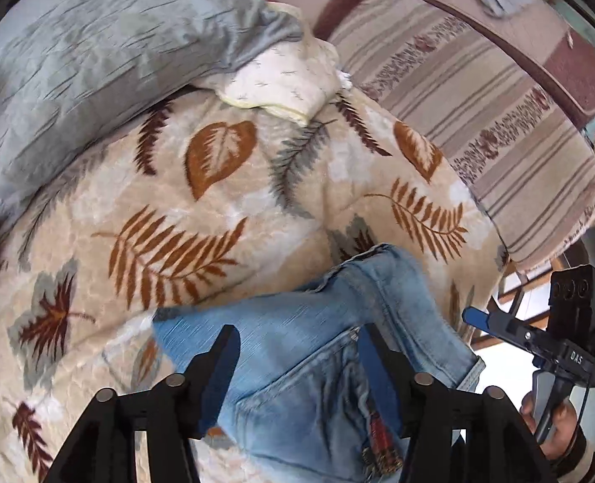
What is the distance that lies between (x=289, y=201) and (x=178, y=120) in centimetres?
25.5

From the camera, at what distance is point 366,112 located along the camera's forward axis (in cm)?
48.4

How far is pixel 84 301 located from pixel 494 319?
1.415 ft

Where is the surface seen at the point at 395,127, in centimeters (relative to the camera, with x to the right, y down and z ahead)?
(19.2, -23.0, 45.6)

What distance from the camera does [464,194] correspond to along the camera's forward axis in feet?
1.314

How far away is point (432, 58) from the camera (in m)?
0.402

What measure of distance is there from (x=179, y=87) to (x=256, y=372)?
46.8 centimetres

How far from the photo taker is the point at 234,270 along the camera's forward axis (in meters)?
0.262

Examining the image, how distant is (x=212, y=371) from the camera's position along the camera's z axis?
76mm

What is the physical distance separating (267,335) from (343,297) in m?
0.062

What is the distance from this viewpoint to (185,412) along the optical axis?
58 mm

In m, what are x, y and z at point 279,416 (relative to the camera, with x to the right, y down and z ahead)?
(-0.011, 0.104, 0.130)

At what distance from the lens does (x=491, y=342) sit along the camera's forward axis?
25.80 inches

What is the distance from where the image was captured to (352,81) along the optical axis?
0.530 metres

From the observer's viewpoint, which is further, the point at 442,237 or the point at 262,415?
the point at 442,237

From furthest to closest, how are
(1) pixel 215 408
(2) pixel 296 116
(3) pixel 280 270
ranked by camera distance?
(2) pixel 296 116
(3) pixel 280 270
(1) pixel 215 408

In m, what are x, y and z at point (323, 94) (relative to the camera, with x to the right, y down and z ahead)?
(0.047, -0.267, 0.415)

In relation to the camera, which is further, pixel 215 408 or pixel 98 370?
pixel 98 370

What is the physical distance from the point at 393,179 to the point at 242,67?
34.0 cm

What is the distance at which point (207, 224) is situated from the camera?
290 mm

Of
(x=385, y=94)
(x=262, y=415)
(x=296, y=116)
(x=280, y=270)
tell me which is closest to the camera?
(x=262, y=415)

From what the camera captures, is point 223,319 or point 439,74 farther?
point 439,74

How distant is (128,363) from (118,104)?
1.187 ft
